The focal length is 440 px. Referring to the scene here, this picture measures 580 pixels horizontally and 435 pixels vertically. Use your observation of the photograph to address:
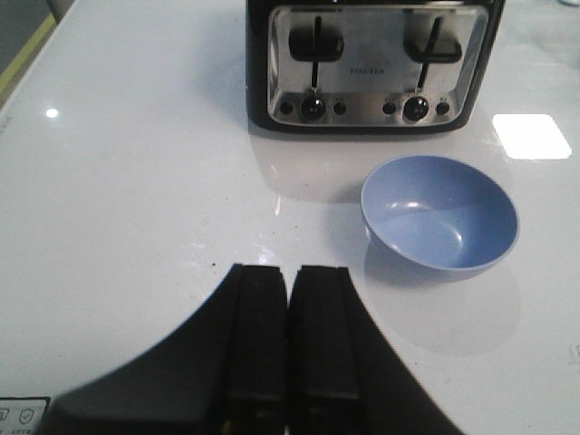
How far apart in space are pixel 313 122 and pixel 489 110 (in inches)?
9.42

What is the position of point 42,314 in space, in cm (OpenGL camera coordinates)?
(-20.7, -9.7, -37.3)

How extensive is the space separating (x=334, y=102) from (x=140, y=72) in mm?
295

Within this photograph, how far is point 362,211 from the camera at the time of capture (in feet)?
1.248

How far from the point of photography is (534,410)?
327 millimetres

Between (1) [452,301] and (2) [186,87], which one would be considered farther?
(2) [186,87]

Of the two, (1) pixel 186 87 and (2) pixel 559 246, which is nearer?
(2) pixel 559 246

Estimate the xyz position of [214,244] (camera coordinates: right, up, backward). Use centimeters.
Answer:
(-7.3, -4.5, -42.3)

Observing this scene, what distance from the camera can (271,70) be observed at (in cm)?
46.1

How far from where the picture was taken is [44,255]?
41.2 cm

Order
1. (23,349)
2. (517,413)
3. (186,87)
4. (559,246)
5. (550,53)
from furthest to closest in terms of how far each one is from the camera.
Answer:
(550,53)
(186,87)
(559,246)
(23,349)
(517,413)

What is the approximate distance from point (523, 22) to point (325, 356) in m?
0.804

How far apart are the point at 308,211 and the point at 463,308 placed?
0.550ft

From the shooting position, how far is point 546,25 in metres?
0.715

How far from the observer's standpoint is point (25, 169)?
1.598 ft

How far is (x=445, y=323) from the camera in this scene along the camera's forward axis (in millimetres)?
372

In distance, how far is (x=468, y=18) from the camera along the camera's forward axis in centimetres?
42.3

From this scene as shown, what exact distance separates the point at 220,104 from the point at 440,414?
536 millimetres

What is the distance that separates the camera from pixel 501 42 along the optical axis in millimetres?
681

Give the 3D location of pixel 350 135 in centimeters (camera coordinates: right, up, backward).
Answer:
(7.1, 7.4, -53.3)

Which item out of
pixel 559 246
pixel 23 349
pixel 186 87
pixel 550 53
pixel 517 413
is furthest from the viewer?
pixel 550 53

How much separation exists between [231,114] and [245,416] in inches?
20.01

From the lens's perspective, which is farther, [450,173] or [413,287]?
[450,173]
